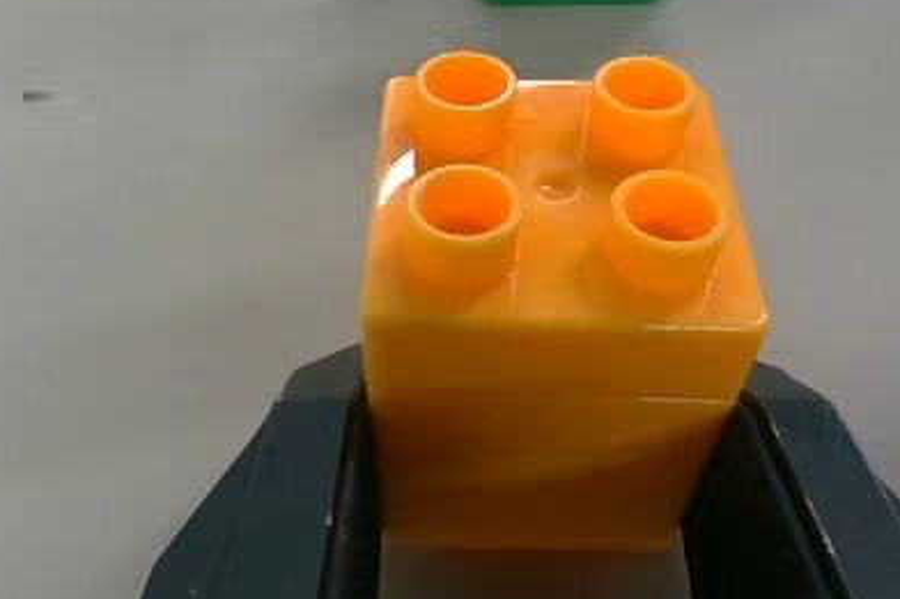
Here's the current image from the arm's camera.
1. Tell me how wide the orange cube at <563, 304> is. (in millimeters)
32 mm.
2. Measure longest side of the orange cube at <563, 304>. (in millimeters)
48 mm.
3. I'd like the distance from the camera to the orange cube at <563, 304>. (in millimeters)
72 mm.
